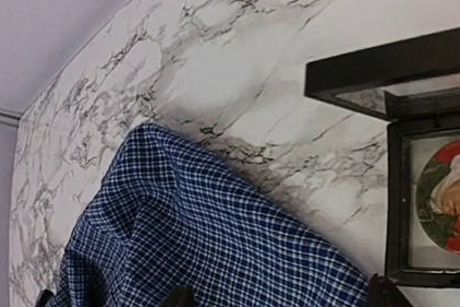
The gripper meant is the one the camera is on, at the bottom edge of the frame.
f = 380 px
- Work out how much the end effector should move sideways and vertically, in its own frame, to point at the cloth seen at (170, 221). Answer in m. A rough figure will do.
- left: 0.07 m, down: 0.09 m
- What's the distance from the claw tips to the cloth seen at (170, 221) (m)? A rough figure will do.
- 0.17 m
